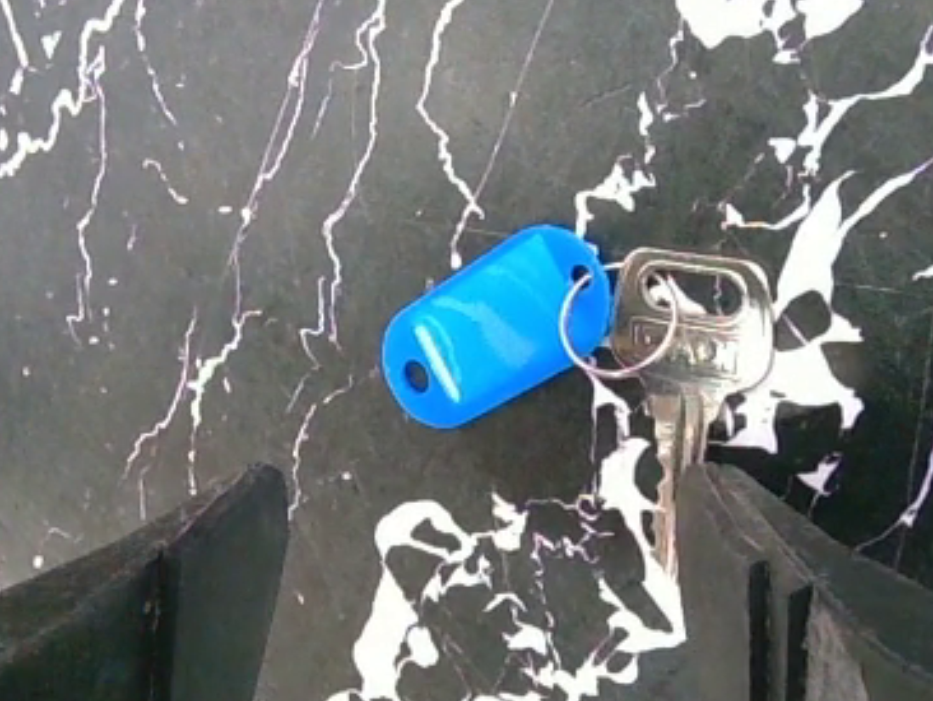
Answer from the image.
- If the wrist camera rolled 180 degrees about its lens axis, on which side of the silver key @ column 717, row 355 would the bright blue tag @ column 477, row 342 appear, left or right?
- Right
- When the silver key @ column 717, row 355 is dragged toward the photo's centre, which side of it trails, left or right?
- Right
